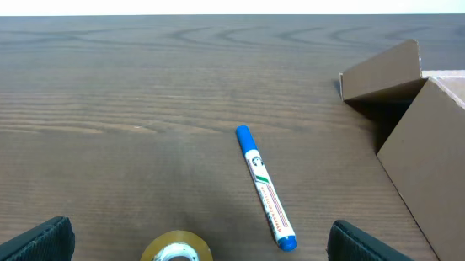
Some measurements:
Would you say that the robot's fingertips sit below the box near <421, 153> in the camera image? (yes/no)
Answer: Yes
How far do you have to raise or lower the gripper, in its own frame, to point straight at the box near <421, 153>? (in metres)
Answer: 0.044 metres down
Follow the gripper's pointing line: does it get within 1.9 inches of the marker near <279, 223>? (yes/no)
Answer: No
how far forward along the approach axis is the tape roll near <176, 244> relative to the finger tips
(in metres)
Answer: 0.085 metres
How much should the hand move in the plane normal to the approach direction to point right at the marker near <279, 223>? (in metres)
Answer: 0.069 metres right, 0.094 metres down
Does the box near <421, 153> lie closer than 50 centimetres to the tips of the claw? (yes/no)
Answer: Yes
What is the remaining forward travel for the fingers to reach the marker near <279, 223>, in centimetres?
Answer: 10.4 centimetres
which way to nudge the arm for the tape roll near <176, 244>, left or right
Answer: Left
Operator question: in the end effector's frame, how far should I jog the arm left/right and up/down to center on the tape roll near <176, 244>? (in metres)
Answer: 0.017 metres left, 0.098 metres down
